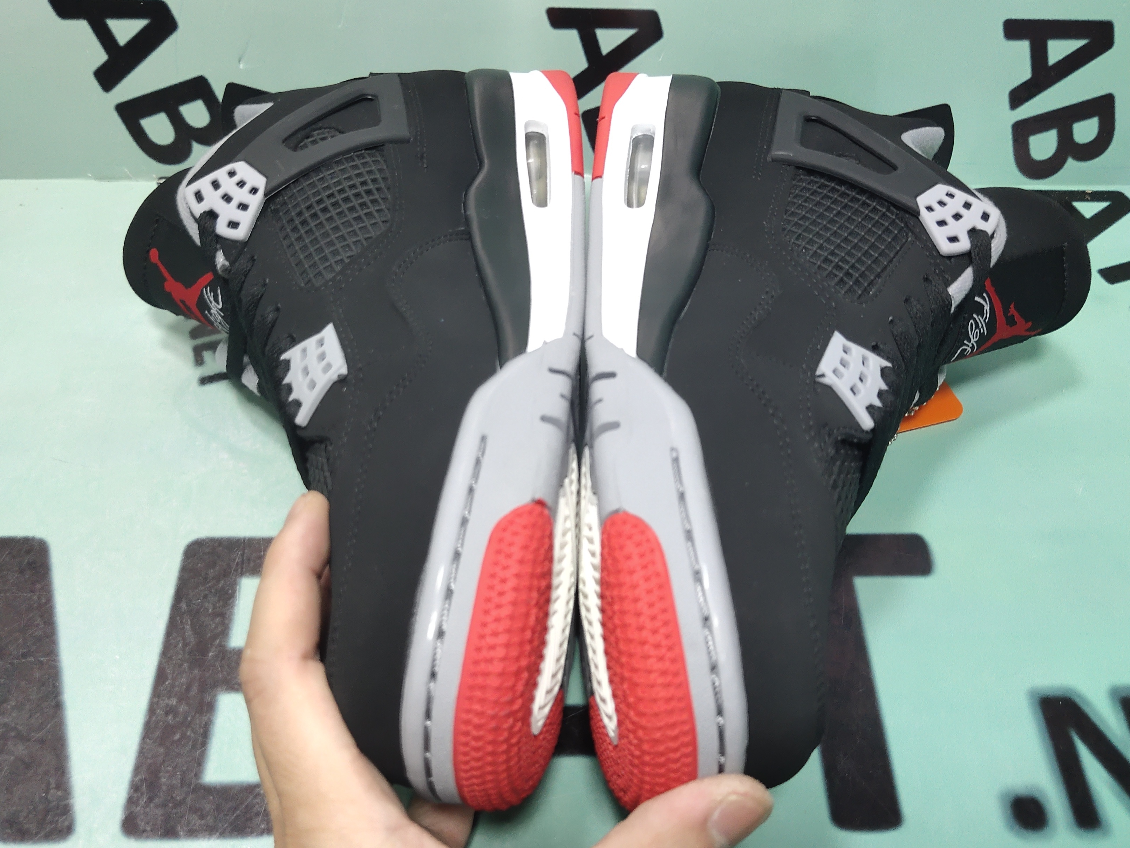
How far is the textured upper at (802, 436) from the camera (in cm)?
42.8
